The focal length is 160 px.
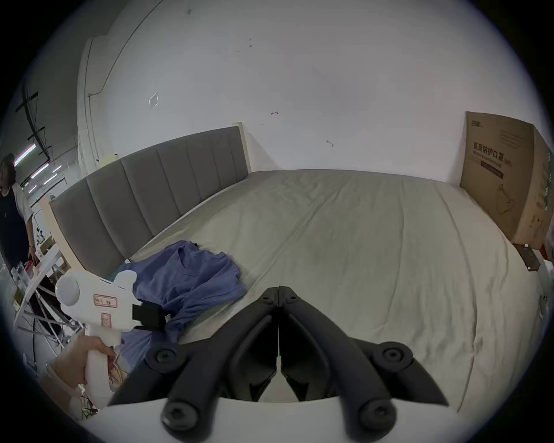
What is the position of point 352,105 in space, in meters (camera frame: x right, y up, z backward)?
(0.421, 0.649, -0.696)

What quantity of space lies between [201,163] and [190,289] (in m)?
0.665

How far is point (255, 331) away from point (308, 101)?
1065mm

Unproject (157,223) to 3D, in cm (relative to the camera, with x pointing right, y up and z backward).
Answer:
(-50.8, -0.6, -58.0)

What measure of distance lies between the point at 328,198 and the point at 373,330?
49.8cm

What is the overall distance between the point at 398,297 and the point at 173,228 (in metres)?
0.760

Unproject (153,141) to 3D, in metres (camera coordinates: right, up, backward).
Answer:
(-1.535, 0.996, -1.496)

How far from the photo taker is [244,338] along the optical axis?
60mm

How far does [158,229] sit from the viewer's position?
584 mm

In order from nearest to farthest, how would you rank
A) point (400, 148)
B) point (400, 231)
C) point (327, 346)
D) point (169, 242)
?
point (327, 346) → point (400, 231) → point (169, 242) → point (400, 148)

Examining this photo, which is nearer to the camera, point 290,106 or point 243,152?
point 290,106

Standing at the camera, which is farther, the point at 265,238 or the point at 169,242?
the point at 169,242

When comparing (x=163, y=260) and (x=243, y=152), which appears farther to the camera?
(x=243, y=152)

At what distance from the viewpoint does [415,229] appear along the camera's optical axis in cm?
36.8

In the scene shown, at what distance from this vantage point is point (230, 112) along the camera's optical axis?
3.277 ft

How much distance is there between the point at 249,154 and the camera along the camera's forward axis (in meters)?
1.135

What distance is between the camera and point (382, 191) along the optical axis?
600mm

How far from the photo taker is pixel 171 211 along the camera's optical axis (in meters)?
0.640

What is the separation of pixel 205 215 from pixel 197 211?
0.259 ft

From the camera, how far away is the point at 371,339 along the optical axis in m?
0.183

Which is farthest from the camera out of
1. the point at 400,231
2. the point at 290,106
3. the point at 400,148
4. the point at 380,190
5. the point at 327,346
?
the point at 290,106

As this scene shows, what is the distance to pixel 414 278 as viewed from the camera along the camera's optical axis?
0.248 m

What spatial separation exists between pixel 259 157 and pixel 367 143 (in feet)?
2.389
